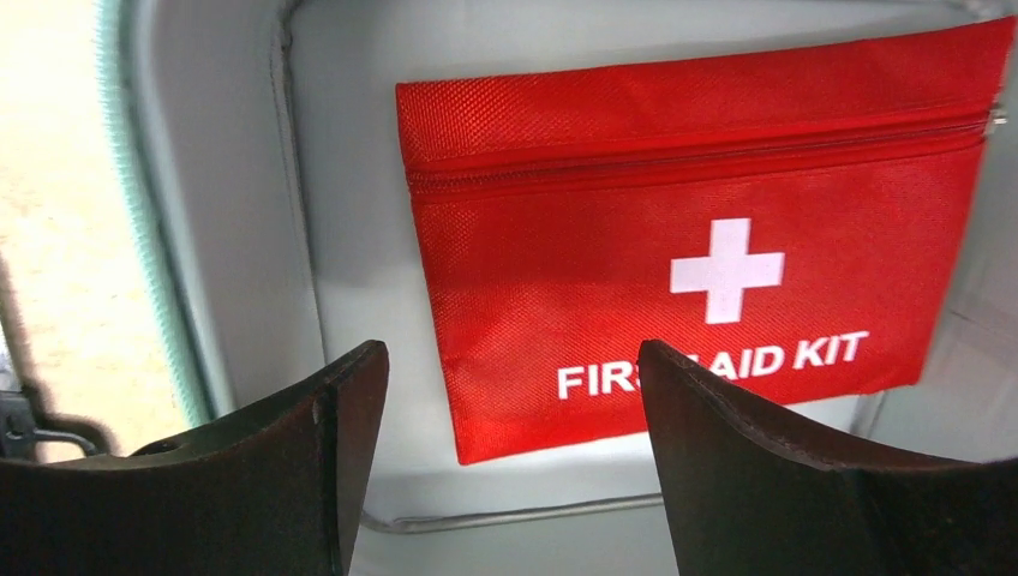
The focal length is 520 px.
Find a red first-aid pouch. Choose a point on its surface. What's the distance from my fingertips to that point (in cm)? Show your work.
Where the fingertips would meet: at (512, 349), depth ~ 15.0 cm
Red first-aid pouch: at (712, 203), depth ~ 16.1 cm
Forward = object depth - fingertip depth = 16.1 - 15.0 = 1.1 cm
Right of the fingertips ~ 6.2 cm
Down from the fingertips ~ -4.4 cm
Straight-line distance = sqrt(forward**2 + right**2 + down**2) = sqrt(1.1**2 + 6.2**2 + (-4.4)**2) = 7.7 cm
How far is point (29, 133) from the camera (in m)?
0.150
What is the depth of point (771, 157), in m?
0.158
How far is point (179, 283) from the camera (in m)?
0.091
